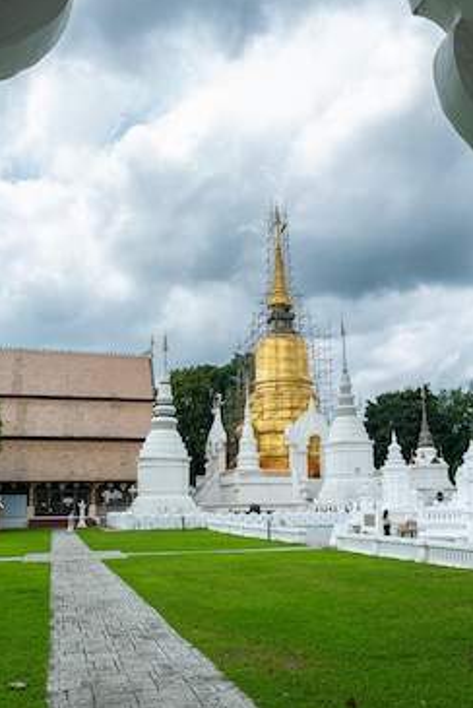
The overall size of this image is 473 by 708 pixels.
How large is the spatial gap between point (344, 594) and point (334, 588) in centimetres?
64

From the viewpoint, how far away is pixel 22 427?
128 feet

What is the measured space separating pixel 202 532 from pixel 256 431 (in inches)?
576

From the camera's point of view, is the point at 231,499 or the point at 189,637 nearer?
the point at 189,637

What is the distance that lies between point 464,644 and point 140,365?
1515 inches

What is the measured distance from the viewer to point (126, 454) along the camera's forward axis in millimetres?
38777

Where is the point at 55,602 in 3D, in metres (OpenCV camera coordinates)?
(-2.43, 3.34, 10.00)

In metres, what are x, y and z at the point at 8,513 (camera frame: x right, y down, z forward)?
(-10.88, 7.63, 35.77)

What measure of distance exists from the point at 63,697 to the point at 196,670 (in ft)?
3.75

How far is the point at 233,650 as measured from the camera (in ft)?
21.8

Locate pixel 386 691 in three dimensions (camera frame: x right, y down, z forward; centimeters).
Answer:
(105, 237, 519)

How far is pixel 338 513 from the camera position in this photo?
2702 cm

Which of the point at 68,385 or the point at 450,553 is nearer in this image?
the point at 450,553

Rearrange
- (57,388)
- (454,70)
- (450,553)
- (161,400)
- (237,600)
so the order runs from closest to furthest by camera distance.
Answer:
1. (454,70)
2. (237,600)
3. (450,553)
4. (161,400)
5. (57,388)

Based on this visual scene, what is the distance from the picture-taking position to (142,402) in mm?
42100

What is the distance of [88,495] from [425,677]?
1400 inches

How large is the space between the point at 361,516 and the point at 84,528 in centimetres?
1433

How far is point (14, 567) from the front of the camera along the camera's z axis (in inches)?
575

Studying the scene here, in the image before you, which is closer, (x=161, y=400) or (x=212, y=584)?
(x=212, y=584)

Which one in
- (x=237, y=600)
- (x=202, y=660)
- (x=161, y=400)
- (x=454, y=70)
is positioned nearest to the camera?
(x=454, y=70)

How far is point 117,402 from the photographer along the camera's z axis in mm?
41681

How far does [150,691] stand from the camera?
17.8ft

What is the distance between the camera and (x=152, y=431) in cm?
3124
